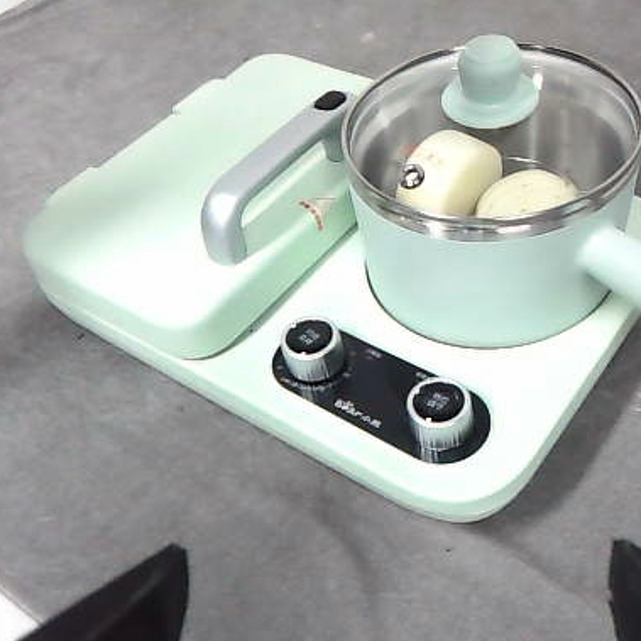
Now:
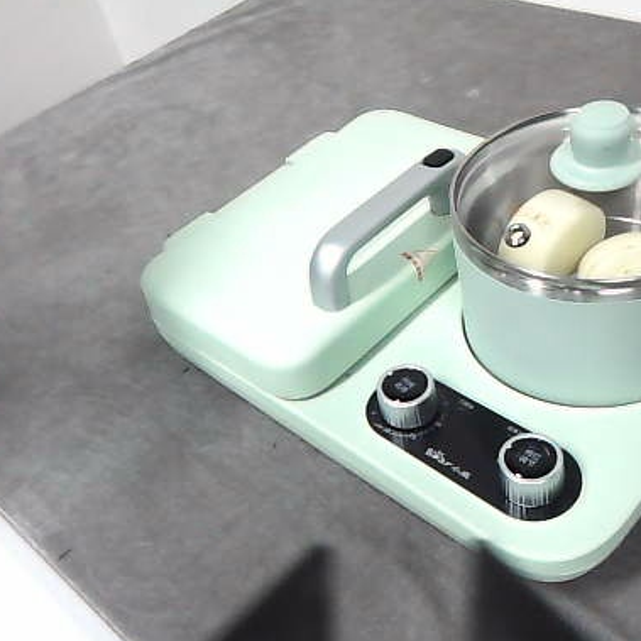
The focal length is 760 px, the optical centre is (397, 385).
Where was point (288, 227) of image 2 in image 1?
[179, 180]
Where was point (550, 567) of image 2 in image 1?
[465, 507]
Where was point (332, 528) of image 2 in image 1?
[246, 488]
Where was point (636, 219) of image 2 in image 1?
[531, 158]
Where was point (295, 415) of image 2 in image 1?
[198, 375]
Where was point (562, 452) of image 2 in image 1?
[469, 394]
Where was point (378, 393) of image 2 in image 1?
[282, 347]
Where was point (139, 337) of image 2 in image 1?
[28, 305]
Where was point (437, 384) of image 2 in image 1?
[342, 334]
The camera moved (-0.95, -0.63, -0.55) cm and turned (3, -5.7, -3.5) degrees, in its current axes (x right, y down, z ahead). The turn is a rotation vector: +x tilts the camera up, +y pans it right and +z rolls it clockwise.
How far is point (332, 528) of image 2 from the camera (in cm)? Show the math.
Match in image 1: (246, 488)
Lens distortion: small
Corrected for the turn = (246, 488) rotated by (-3, 5.7, 3.5) degrees = (315, 520)
Disparity in x = 315 − 332 = -17 px
Pixels from centre = 315 − 397 = -82 px
Depth = (focal length × move right − pixels from centre × move ahead) ÷ disparity = (760 × (-0.95) − (-82) × (-0.55)) ÷ (-17) = (-722 − 45.1) ÷ (-17) = -767.1 ÷ (-17) = 45.1 cm
